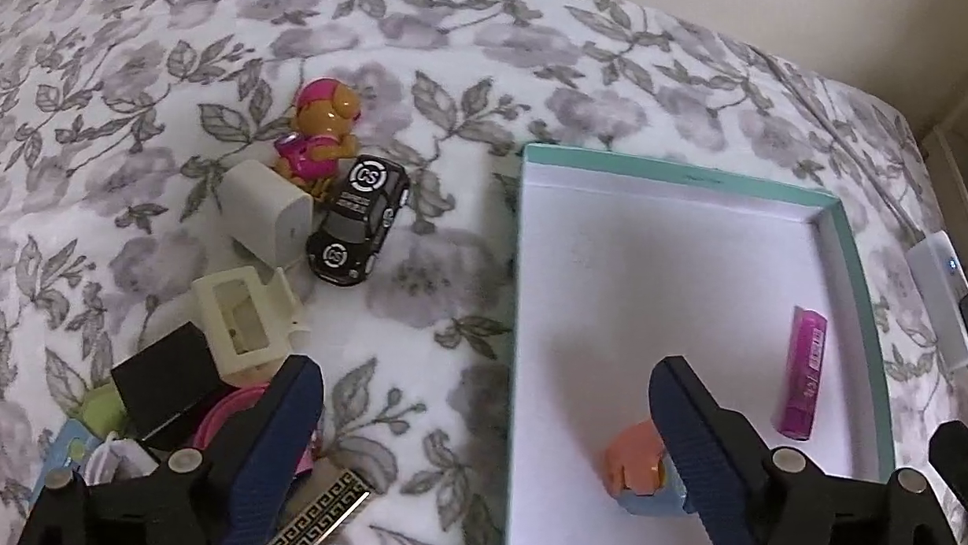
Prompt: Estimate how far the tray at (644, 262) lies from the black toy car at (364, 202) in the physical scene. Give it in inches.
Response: roughly 6.0 in

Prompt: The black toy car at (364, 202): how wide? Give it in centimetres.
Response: roughly 3.4 cm

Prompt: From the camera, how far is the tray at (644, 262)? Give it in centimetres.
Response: About 25.9 cm from the camera.

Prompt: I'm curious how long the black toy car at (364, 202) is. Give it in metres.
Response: It's 0.068 m long.

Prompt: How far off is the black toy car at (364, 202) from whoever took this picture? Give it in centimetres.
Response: The black toy car at (364, 202) sits about 23.1 cm away.

